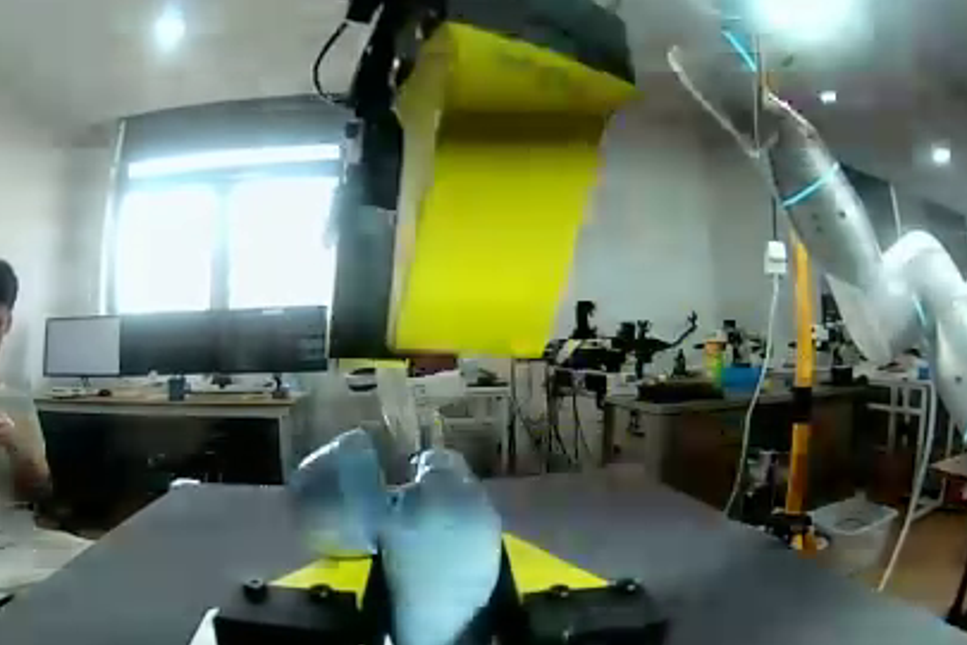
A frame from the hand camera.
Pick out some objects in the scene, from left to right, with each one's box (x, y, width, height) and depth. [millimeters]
white desk: [36, 392, 270, 91]; 1812 mm
computer monitor: [43, 315, 79, 62]; 2271 mm
computer monitor: [119, 311, 103, 64]; 2343 mm
computer monitor: [217, 306, 110, 67]; 2412 mm
white desk: [437, 385, 79, 88]; 2442 mm
blue box: [721, 366, 38, 28]; 1715 mm
yellow pole: [786, 232, 28, 282]; 821 mm

